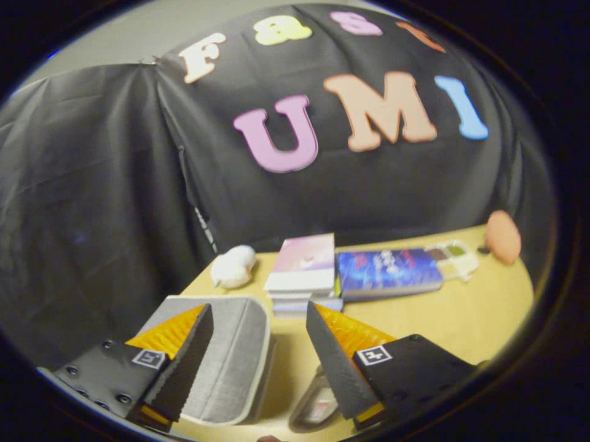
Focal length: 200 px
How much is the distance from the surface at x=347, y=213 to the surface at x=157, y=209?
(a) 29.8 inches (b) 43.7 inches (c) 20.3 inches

(a) 29.8 inches

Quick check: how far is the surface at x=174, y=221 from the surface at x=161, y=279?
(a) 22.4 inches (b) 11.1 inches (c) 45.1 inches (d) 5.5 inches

(b) 11.1 inches

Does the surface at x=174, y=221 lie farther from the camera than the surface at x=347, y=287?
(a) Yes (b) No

(a) Yes

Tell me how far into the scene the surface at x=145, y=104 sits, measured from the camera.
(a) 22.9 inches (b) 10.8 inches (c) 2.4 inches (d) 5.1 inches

(a) 22.9 inches

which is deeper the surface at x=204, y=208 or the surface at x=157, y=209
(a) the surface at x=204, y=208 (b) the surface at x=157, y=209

(a) the surface at x=204, y=208

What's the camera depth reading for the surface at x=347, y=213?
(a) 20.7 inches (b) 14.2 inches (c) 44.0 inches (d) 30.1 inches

(d) 30.1 inches

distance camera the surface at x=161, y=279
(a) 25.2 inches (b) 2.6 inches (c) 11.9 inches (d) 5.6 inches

(a) 25.2 inches

